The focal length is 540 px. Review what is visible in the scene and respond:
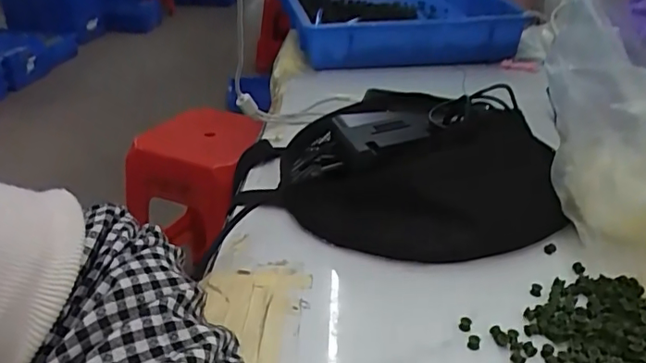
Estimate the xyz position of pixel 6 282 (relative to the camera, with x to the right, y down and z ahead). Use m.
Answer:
(-0.136, 0.044, 0.234)

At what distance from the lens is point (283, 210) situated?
18.39 inches

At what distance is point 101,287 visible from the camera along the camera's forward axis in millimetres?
264

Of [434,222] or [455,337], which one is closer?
[455,337]

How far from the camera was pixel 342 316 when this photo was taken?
1.177ft

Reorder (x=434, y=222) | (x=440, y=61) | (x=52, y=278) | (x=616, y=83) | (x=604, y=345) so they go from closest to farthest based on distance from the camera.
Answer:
(x=52, y=278) → (x=604, y=345) → (x=616, y=83) → (x=434, y=222) → (x=440, y=61)

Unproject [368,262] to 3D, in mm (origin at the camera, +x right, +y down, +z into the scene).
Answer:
(35, 62, 414)

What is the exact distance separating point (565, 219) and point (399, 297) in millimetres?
159

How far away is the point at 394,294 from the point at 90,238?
0.678 ft

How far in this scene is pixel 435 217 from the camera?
1.357 ft

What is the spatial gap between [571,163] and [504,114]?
0.299ft

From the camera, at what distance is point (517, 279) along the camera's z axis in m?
0.39

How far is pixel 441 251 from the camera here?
0.41 metres

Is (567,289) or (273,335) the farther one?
(567,289)

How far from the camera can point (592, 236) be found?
1.336 feet

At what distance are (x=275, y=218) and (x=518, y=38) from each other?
1.999 feet

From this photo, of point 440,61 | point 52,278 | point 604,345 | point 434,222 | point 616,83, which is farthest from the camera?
point 440,61

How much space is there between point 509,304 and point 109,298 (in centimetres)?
25.7

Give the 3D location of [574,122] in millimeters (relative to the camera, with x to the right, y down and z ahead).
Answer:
(176, -41, 379)

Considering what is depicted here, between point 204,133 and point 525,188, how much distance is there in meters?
0.88

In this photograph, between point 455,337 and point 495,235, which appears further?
point 495,235

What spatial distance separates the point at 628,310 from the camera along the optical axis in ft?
1.16

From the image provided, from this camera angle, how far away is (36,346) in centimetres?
25.0
